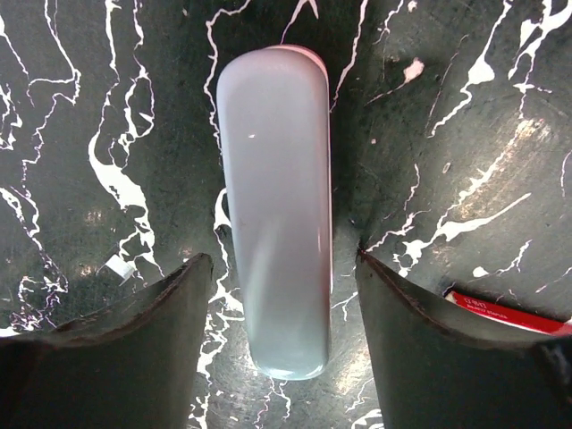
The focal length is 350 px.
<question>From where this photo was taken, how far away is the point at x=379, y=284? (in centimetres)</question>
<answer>It's 11 centimetres away.</answer>
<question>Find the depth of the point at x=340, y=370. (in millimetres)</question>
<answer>Roughly 194 millimetres.</answer>
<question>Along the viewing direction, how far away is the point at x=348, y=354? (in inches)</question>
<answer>Around 7 inches.</answer>
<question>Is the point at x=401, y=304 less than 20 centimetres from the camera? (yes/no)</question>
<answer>yes</answer>
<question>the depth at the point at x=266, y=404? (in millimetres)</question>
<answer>The depth is 219 millimetres.</answer>
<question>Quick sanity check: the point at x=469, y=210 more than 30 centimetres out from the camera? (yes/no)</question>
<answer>no</answer>
